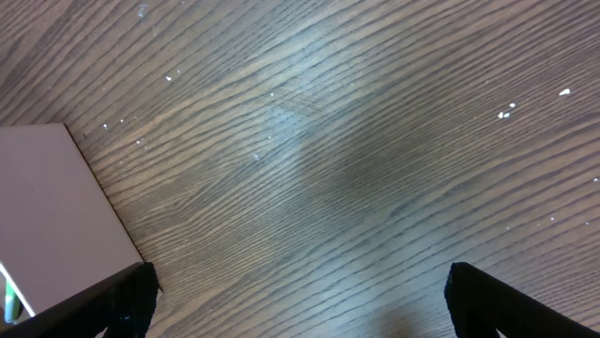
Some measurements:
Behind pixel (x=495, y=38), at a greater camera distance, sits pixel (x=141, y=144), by 5.1cm.
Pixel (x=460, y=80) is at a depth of 22.9cm.
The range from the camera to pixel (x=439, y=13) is 22.1cm.
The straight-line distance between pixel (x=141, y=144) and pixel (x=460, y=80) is 27.1cm.
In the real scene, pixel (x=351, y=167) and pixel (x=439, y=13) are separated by 13.1cm, point to point.
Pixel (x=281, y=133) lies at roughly 25.4cm from the camera.
